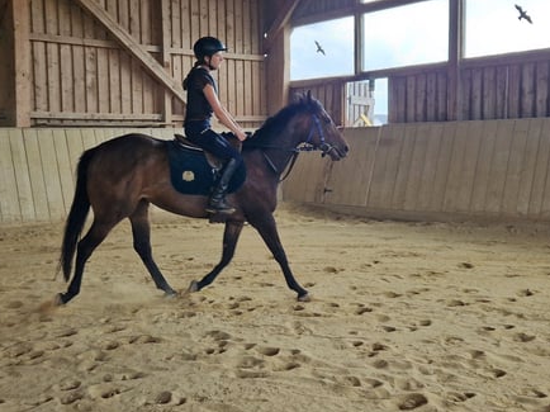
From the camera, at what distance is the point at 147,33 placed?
42.0ft

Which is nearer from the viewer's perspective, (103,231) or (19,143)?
(103,231)

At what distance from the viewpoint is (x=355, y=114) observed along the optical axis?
13.7m

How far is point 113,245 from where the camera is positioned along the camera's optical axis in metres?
7.89

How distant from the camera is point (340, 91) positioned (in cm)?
1363

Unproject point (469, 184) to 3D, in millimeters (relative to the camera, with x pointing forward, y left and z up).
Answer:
(9140, -3105, 350)

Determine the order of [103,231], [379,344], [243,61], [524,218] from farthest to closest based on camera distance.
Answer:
[243,61]
[524,218]
[103,231]
[379,344]

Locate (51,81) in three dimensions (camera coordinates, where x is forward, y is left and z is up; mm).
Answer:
(11521, 4488, 2502)

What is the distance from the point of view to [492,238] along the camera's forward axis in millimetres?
7966

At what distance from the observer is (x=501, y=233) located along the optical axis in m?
8.21

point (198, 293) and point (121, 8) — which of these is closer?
point (198, 293)

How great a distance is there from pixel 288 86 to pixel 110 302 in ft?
34.1

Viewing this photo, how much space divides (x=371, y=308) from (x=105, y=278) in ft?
9.22

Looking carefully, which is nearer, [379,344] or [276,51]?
[379,344]

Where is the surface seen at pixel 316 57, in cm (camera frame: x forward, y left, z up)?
(1419, -103, 370)

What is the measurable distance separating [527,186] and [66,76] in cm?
894

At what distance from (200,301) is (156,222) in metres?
5.29

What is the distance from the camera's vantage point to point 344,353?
12.1 ft

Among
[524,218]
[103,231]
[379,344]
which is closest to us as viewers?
[379,344]

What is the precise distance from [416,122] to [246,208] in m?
7.88

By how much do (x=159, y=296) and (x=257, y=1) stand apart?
1127 centimetres

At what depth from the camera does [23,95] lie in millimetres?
10777

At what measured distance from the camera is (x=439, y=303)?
15.7 ft
